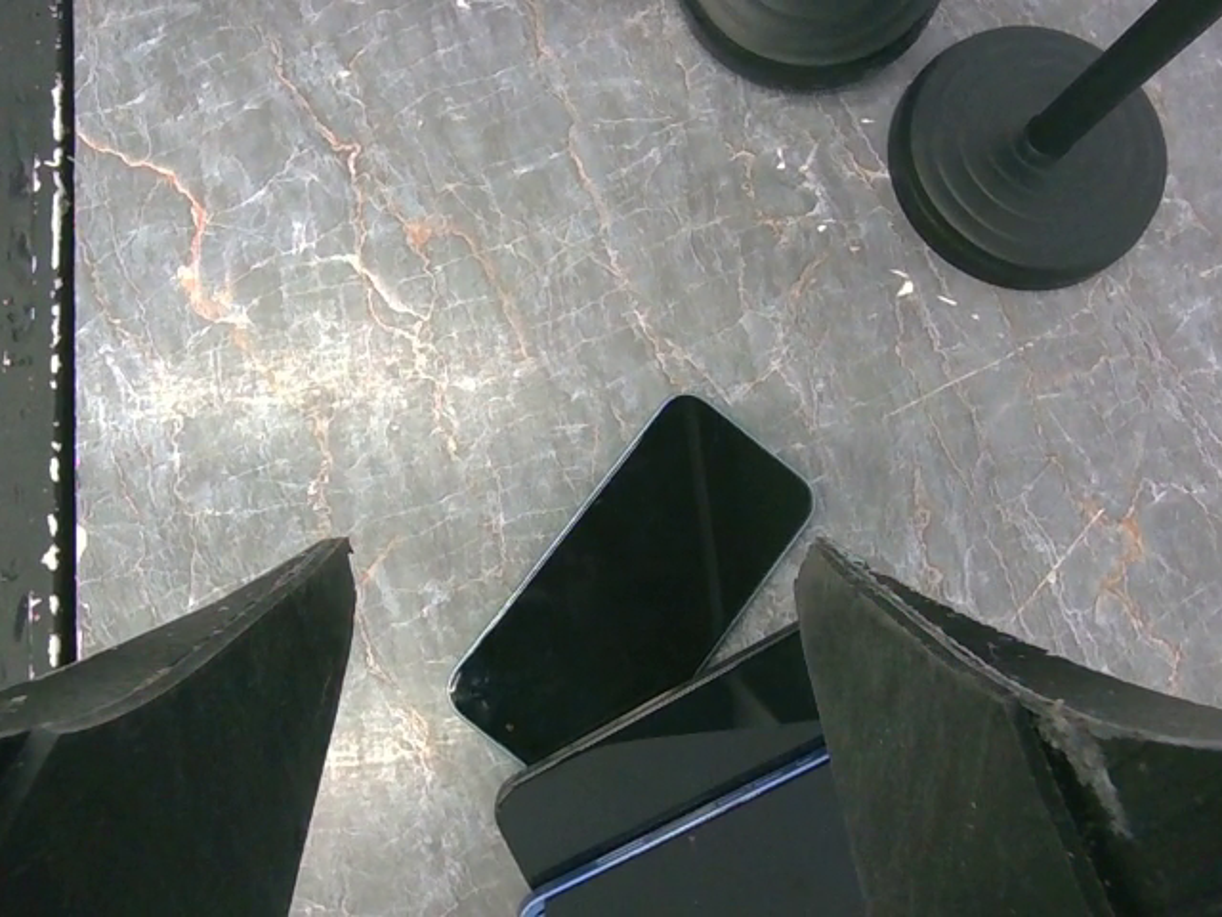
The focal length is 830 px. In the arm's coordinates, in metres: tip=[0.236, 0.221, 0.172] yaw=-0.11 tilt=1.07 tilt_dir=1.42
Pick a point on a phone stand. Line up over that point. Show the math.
Phone stand: at (1030, 144)
Going straight down, the gripper lands at: (551, 584)
Gap right in the picture ≈ 0.190 m
Gap up in the picture ≈ 0.175 m
Picture right, in the arm's axes = (cos(yaw), sin(yaw)) = (cos(-0.11), sin(-0.11)) = (0.994, -0.110)
Picture up, in the arm's axes = (-sin(yaw), cos(yaw)) = (0.110, 0.994)
Move = gap right × picture right + gap up × picture up = 0.190 × (0.994, -0.110) + 0.175 × (0.110, 0.994) = (0.208, 0.153) m
Target = tip + move = (0.236, 0.221) + (0.208, 0.153) = (0.444, 0.374) m
Length of the move = √(0.208² + 0.153²) = 0.258 m
Lined up already (within 0.02 m)? 0.258 ≥ 0.02, so no
